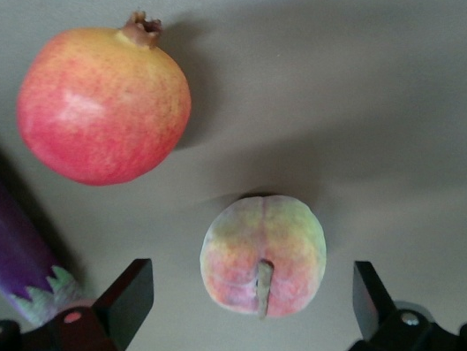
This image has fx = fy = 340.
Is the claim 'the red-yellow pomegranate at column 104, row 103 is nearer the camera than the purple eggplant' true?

Yes.

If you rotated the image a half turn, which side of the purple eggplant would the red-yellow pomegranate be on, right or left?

Left.

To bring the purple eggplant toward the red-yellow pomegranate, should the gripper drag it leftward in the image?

No.

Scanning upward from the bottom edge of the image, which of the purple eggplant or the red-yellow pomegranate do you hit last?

The red-yellow pomegranate.

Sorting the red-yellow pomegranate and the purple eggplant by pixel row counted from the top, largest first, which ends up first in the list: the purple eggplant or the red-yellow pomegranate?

The purple eggplant.

